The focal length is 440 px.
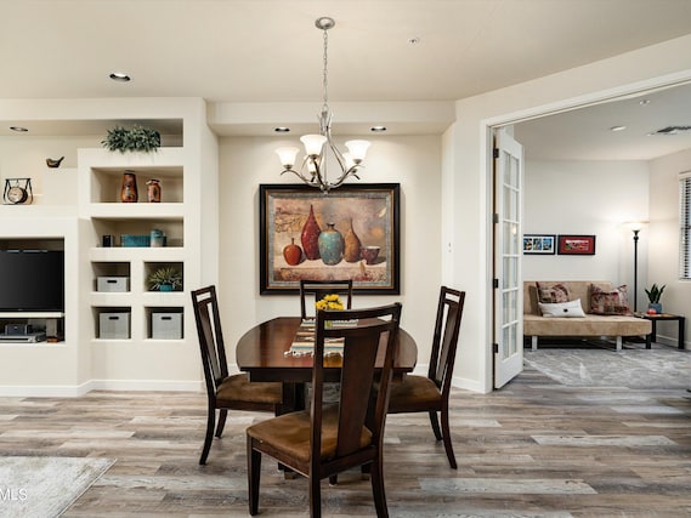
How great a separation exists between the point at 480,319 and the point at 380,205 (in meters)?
1.44

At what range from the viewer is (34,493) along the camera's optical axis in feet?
7.19

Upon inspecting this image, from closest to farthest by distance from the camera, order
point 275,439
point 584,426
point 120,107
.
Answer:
point 275,439 < point 584,426 < point 120,107

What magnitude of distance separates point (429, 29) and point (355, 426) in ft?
7.71

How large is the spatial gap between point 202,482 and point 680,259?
659 cm

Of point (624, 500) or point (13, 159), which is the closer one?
point (624, 500)

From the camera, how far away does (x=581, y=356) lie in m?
5.49

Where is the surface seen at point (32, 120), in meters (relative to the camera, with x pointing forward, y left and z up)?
(3.89, 2.83, 1.25)

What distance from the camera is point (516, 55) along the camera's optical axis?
315cm

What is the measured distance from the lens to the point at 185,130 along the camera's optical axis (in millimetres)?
3906

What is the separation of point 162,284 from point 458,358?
2.80 meters

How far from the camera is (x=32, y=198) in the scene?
4242mm

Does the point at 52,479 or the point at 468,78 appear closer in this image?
the point at 52,479

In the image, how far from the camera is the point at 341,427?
1788 mm

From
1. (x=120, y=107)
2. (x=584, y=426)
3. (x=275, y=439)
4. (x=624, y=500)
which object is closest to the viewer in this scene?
(x=275, y=439)

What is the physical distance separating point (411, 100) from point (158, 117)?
2.28 m

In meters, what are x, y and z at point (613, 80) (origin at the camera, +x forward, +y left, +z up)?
(3.23, -1.91, 1.27)

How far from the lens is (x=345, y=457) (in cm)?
184

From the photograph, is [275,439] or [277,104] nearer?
[275,439]

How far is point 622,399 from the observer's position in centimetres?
382

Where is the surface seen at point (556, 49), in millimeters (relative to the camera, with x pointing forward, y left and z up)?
(3066, -1433, 1428)

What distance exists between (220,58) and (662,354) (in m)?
5.95

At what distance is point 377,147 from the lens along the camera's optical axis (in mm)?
4457
